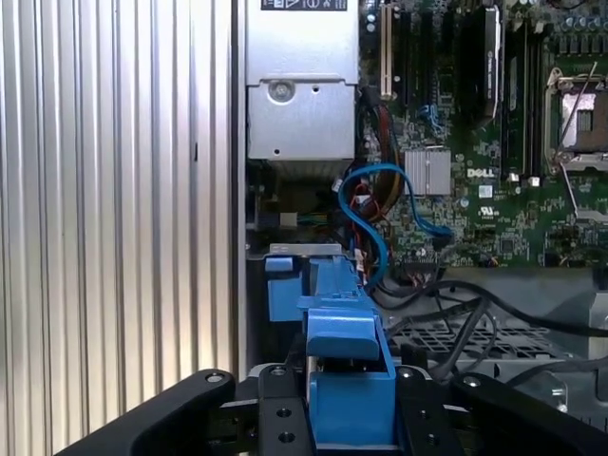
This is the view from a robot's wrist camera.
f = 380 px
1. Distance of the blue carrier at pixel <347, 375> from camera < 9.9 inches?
Yes
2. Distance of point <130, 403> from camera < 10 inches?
No
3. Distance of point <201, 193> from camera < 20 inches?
Yes
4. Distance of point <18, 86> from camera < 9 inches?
No
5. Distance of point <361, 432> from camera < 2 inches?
No
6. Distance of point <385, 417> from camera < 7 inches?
Yes
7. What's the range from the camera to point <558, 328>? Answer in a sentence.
Point <558, 328> appears at a camera distance of 12.4 inches.
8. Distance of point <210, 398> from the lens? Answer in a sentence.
The camera is separated from point <210, 398> by 4.0 inches.
